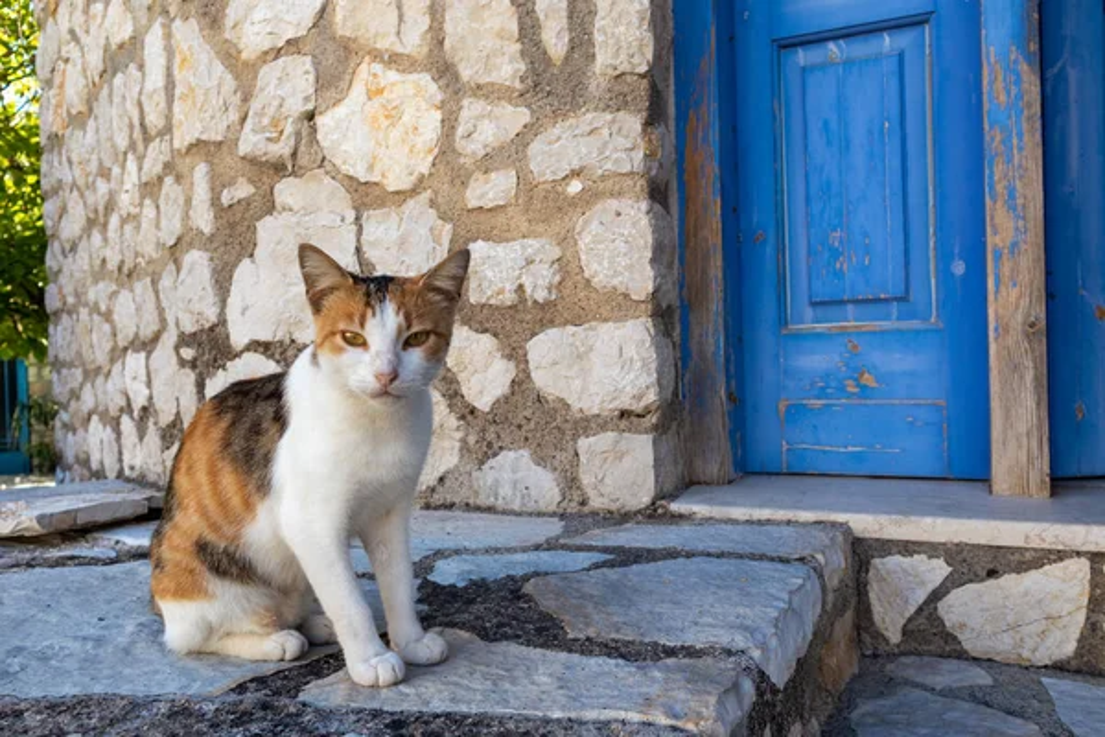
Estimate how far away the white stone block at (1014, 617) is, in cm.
209.0
